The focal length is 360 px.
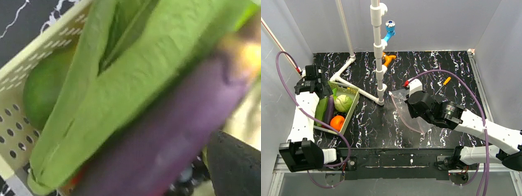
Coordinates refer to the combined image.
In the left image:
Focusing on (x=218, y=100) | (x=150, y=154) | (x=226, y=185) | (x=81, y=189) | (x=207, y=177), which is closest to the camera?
(x=226, y=185)

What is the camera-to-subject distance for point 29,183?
0.26m

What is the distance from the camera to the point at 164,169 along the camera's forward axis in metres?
0.23

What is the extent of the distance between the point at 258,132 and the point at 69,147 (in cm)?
11.4

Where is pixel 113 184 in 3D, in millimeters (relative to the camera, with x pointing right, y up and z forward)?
(-12, -58, 241)

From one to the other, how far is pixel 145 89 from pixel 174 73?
0.02 m

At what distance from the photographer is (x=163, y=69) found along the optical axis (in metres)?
0.21

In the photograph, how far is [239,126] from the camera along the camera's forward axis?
220 millimetres

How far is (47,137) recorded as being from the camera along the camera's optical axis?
0.795ft

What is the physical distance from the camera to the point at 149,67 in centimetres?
20.6

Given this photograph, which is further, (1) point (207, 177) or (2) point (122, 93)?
(1) point (207, 177)

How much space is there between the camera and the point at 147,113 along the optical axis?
228mm

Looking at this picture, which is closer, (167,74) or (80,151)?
(167,74)

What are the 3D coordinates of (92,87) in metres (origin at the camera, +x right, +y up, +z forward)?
(-0.023, 0.006, 0.214)

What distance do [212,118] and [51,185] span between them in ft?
0.39

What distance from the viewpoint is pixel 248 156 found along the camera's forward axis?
11.4 cm

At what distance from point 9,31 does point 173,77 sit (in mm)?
181
